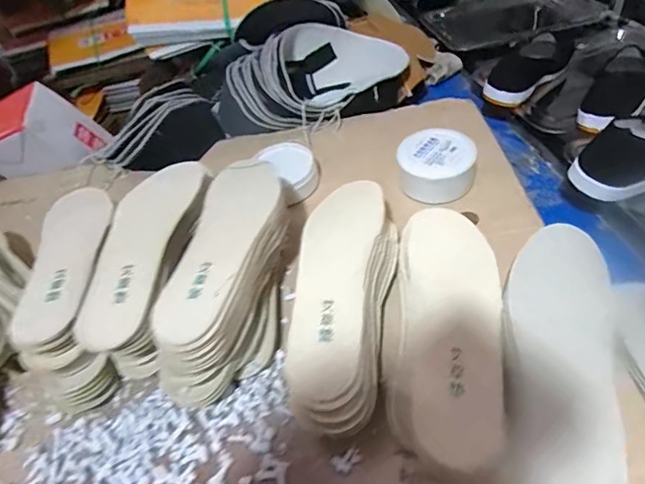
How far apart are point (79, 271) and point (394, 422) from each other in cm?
36.1

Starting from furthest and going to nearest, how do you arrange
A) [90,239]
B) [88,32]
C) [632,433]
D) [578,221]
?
[88,32], [578,221], [90,239], [632,433]

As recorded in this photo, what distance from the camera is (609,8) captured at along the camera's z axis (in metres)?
0.893

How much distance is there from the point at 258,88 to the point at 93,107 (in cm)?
83.3

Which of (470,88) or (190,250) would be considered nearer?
(190,250)

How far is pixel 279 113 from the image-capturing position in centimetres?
68.6

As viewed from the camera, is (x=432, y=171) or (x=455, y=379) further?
(x=432, y=171)

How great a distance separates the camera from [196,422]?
41.4 centimetres

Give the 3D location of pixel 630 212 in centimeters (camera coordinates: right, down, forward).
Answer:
(39.8, -3.8, 51.8)

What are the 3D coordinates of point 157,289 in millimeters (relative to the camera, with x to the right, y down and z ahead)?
(-160, 46, 403)

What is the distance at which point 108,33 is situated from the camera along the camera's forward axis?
1.118 metres

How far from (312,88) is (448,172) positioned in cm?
37.2

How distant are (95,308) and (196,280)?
4.07 inches

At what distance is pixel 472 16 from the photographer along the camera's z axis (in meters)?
1.208

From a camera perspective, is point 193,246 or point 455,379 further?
point 193,246

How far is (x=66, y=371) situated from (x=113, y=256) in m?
0.120

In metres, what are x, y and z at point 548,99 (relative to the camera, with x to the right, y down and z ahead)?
(0.432, -0.271, 0.770)

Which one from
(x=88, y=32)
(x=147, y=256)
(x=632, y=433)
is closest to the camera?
(x=632, y=433)

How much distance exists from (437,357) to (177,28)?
2.512 feet

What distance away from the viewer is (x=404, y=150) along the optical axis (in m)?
0.549

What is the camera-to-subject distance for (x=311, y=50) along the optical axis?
735mm

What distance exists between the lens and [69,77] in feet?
3.859

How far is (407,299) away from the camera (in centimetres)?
42.5
